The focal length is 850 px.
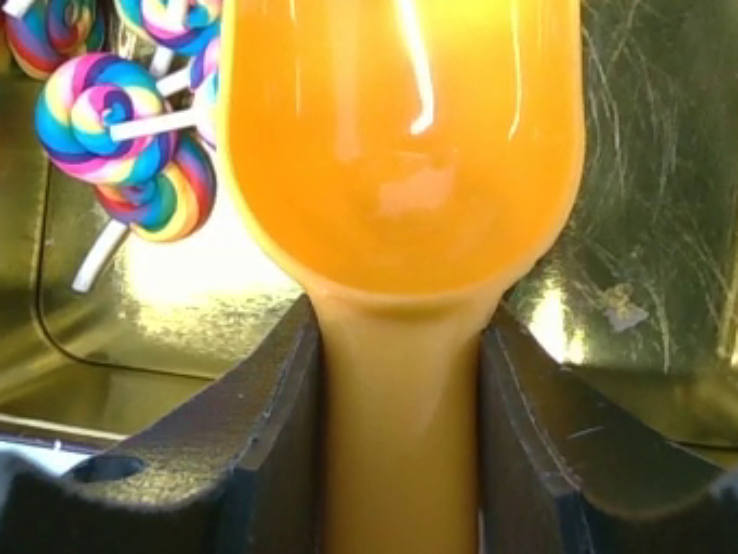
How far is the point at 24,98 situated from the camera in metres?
0.173

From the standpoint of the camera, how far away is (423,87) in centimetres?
14.7

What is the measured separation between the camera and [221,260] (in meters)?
0.195

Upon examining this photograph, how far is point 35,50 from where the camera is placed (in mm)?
165

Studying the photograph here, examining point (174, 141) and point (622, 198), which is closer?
point (174, 141)

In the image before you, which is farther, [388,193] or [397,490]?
[388,193]

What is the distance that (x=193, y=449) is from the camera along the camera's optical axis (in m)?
0.085

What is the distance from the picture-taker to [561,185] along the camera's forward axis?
125mm

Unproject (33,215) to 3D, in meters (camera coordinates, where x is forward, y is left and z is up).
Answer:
(0.184, 0.072, 0.013)

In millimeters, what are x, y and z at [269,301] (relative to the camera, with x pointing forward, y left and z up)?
(197, 23, -5)

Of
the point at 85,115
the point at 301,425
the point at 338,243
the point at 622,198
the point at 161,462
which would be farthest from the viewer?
the point at 622,198

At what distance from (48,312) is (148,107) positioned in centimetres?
5.2

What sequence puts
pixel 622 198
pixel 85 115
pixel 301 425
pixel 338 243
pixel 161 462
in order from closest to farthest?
pixel 161 462 → pixel 301 425 → pixel 338 243 → pixel 85 115 → pixel 622 198

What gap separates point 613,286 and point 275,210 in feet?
0.340

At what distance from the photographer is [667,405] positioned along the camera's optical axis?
0.660 ft

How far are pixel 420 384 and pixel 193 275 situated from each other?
0.294 feet

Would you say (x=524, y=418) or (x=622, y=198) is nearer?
(x=524, y=418)

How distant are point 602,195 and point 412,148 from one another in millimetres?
74

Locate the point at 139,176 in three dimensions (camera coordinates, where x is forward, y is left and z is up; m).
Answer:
(0.175, 0.047, 0.021)

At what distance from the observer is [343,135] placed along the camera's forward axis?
145 millimetres

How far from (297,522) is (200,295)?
0.103 meters

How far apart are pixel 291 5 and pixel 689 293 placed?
12.0cm

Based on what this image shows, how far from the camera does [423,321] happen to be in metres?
0.120
